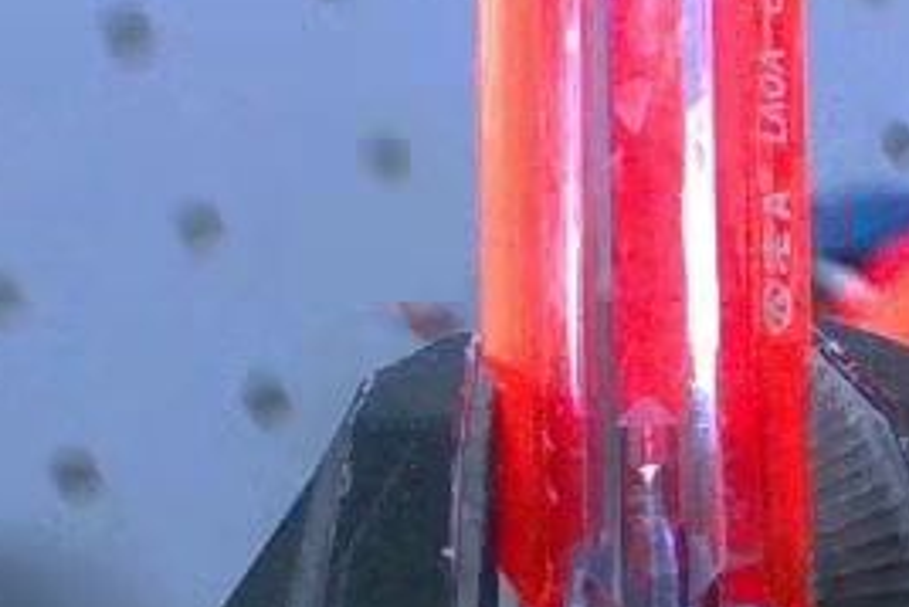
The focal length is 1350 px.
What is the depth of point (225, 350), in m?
0.18
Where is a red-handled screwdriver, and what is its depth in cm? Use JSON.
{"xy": [642, 252], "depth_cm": 9.1}
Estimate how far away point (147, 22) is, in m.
0.16
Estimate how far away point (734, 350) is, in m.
0.09
